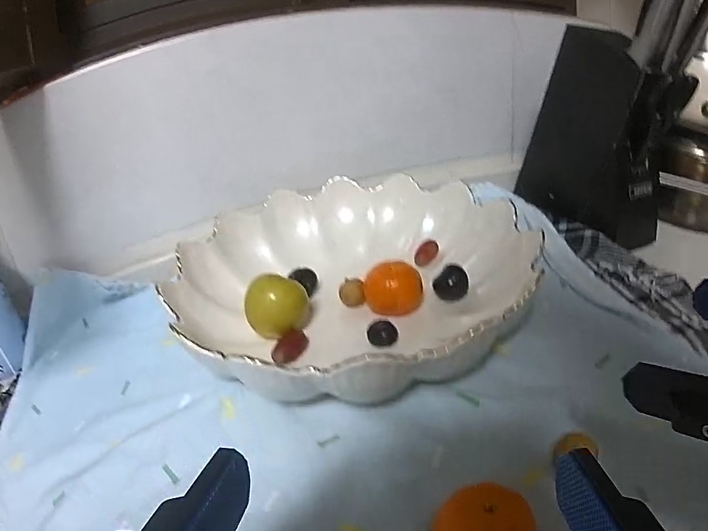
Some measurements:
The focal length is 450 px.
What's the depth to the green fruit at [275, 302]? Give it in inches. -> That's 11.9 in.
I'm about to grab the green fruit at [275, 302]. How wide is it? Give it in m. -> Close to 0.046 m.
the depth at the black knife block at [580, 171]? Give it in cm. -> Roughly 41.0 cm.
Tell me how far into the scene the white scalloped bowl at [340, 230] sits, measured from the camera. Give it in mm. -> The white scalloped bowl at [340, 230] sits about 420 mm away.
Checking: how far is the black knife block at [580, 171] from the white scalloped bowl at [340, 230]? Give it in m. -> Just about 0.249 m.
